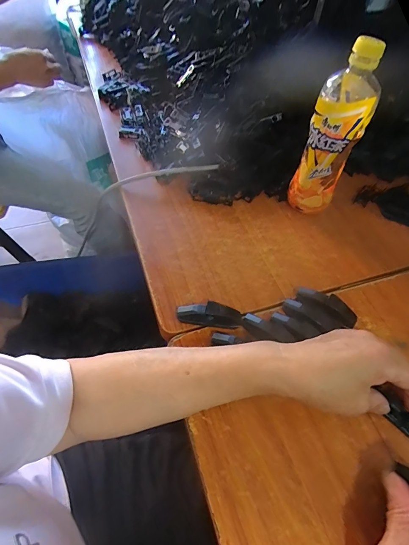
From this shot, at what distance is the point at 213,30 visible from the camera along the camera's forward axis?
2.132ft

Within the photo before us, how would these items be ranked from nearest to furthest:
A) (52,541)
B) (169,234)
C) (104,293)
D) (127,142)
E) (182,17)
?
1. (52,541)
2. (169,234)
3. (127,142)
4. (182,17)
5. (104,293)

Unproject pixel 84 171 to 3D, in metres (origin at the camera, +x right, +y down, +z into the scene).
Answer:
(-0.349, -0.296, 0.952)

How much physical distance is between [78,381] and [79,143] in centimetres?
76.4

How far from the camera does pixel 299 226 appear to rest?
494 millimetres

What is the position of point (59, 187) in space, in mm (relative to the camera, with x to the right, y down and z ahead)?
(-335, -197, 752)

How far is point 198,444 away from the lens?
0.31 metres

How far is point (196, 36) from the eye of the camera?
0.66m

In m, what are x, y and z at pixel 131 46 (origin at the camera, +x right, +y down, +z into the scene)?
(-0.175, -0.539, 0.777)

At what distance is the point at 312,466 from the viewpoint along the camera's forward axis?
305mm

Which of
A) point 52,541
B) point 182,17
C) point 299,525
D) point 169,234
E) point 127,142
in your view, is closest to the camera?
point 52,541

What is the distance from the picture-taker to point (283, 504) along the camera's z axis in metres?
0.29

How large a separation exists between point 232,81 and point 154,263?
366 millimetres

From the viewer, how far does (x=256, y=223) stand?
492mm

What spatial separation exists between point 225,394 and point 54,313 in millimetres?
655

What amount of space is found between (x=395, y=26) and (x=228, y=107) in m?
0.35

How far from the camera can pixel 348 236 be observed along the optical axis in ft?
1.58

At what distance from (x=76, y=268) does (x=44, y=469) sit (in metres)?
0.54

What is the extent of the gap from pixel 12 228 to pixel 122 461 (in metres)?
1.13

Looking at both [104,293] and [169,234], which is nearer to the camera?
[169,234]

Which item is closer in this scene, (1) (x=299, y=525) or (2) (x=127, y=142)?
(1) (x=299, y=525)

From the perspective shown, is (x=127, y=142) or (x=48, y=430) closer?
(x=48, y=430)

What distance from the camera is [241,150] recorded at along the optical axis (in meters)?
0.53
